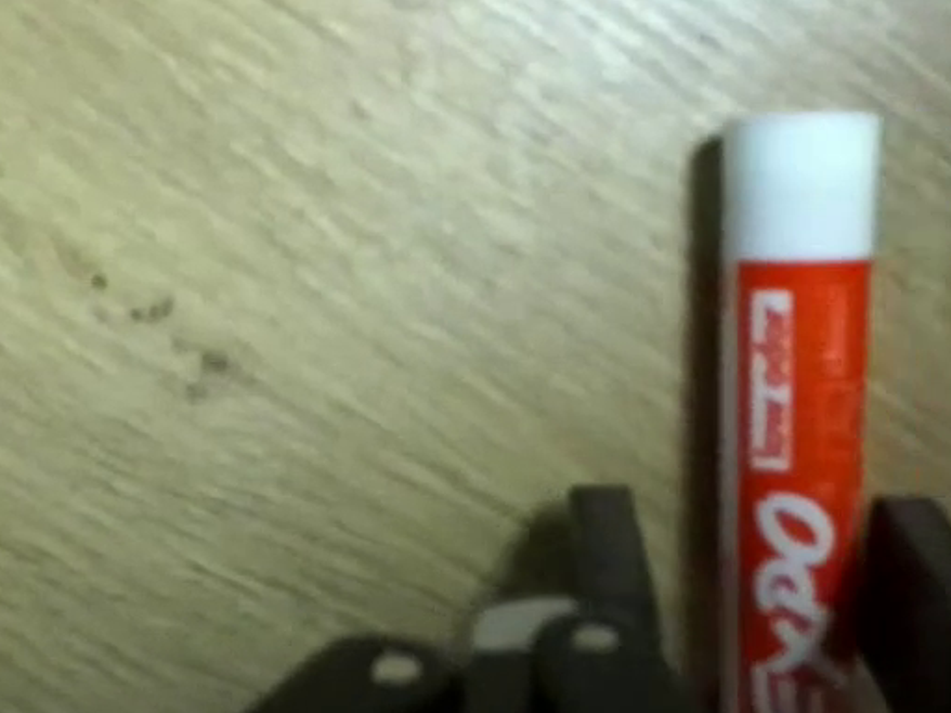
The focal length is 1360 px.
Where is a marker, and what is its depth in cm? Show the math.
Position in the image: (797, 437)
Opposite edges: (721, 487), (862, 489)
Size in pixels = √((862 − 721)² + (489 − 487)²) = 141 px
Physical size ≈ 1.8 cm
Distance = focal length × physical size / size in pixels = 1360 × 1.8 / 141 = 17.4 cm
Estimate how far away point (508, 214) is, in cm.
18.0
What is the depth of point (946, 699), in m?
0.140
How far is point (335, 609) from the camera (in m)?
0.189
